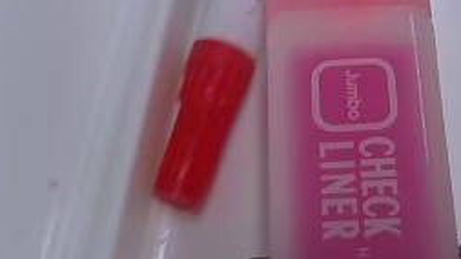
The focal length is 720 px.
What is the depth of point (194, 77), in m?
0.135
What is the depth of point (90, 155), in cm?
12.8
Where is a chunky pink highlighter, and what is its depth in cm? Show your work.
Position in the image: (367, 199)
Opposite edges: (268, 216), (452, 211)
Span in pixels = √((452 − 268)² + (216 − 211)²) = 184 px
True span ≈ 2.3 cm
Depth = focal length × true span ÷ span in pixels = 720 × 2.3 ÷ 184 = 9.0 cm
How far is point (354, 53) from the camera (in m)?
0.097
